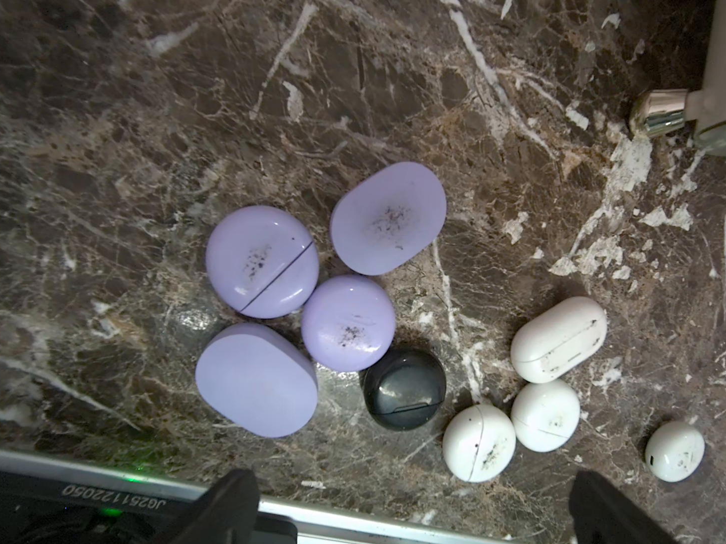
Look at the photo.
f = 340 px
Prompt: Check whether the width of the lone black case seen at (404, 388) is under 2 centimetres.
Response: no

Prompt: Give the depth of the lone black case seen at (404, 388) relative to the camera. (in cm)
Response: about 18.7 centimetres

